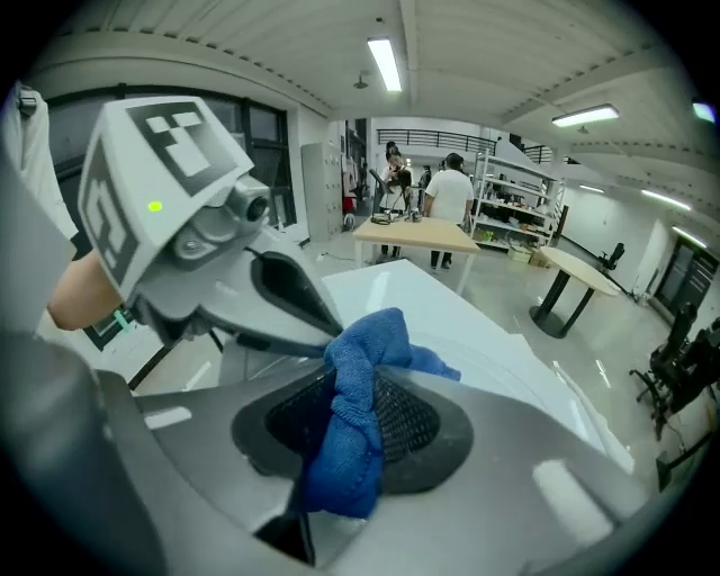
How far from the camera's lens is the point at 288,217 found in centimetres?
311.8

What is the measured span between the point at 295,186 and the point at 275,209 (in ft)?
1.902

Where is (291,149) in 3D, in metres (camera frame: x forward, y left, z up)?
(2.407, 1.190, 2.351)

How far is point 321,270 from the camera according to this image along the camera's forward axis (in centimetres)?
234.9

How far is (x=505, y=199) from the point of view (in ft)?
8.275

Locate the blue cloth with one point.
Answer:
(357, 388)

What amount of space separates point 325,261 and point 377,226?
1315 millimetres

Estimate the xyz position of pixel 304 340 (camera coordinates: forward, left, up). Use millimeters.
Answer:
(104, 36, -38)

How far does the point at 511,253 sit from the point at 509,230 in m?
0.727

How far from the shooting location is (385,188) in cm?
140.5

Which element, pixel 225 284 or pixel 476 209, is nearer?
pixel 225 284

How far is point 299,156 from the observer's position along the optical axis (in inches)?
96.99

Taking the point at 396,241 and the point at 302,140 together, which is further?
the point at 302,140

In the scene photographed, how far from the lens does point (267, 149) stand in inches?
83.91

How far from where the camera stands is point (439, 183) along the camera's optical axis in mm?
1695

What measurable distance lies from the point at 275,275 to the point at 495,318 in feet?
6.799

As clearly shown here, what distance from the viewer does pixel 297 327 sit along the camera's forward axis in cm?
10.3

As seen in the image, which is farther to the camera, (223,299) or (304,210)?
(304,210)
